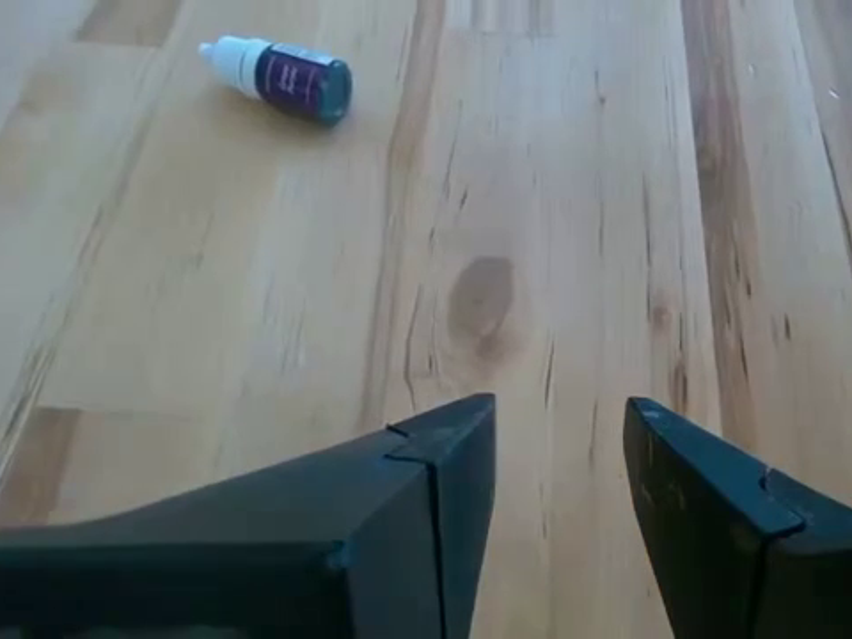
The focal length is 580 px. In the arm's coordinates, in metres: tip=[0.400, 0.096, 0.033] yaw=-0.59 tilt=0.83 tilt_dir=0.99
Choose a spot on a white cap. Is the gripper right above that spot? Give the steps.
White cap: at (231, 55)
Where the gripper would land: (555, 467)
Offset right in the picture ≈ -0.097 m
Offset up in the picture ≈ 0.118 m
Picture right, in the arm's axes = (cos(yaw), sin(yaw)) = (cos(-0.59), sin(-0.59)) = (0.831, -0.556)
Picture up, in the arm's axes = (-sin(yaw), cos(yaw)) = (0.556, 0.831)
Move = offset right × picture right + offset up × picture up = -0.097 × (0.831, -0.556) + 0.118 × (0.556, 0.831) = (-0.015, 0.152) m
New position = tip + move = (0.400, 0.096) + (-0.015, 0.152) = (0.385, 0.248) m
Distance to move = √((-0.015)² + 0.152²) = 0.153 m
Lined up (within 0.02 m)? 0.153 ≥ 0.02, so no
